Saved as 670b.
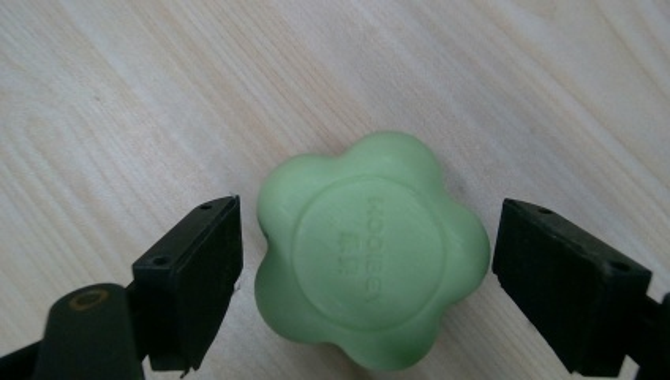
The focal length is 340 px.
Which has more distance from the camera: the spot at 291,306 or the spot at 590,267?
the spot at 291,306
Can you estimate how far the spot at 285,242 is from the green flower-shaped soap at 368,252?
~22 mm
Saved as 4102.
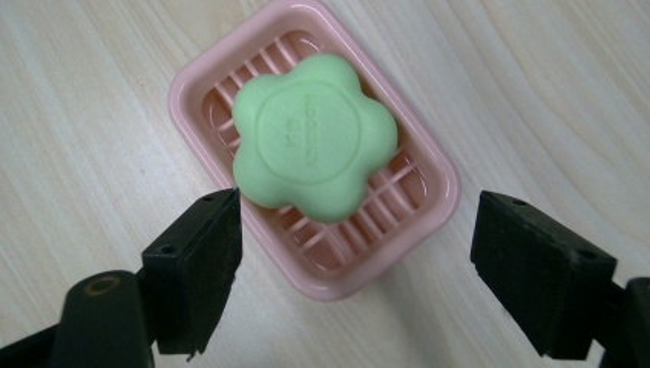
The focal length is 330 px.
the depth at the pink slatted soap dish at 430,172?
It's 141 mm away.
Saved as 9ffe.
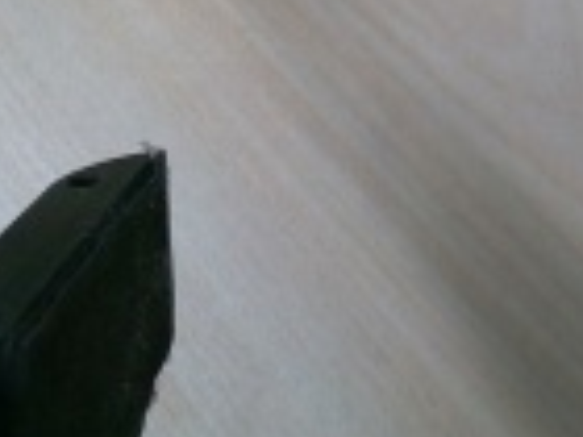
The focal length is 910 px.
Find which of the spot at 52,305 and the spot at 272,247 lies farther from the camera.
Farther: the spot at 272,247
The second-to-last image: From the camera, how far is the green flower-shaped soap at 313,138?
The camera is 119 mm from the green flower-shaped soap at 313,138.
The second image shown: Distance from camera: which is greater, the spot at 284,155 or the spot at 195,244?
The spot at 284,155 is farther.
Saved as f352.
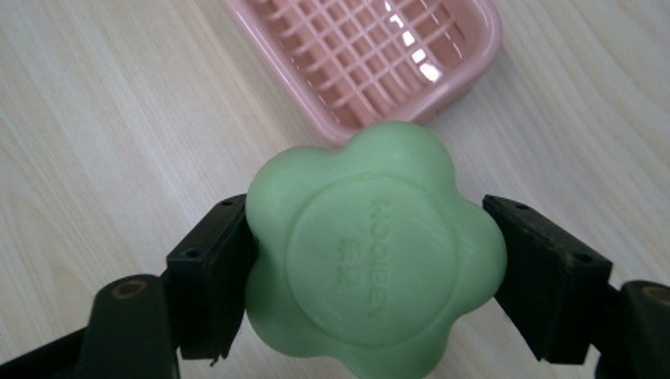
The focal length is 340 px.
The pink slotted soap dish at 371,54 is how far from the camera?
That's 151 mm.
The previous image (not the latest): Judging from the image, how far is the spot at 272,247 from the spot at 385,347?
I get 26 mm.
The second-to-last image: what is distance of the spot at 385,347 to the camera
I'd estimate 157 mm.
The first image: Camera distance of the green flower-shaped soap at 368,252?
Its depth is about 87 mm.
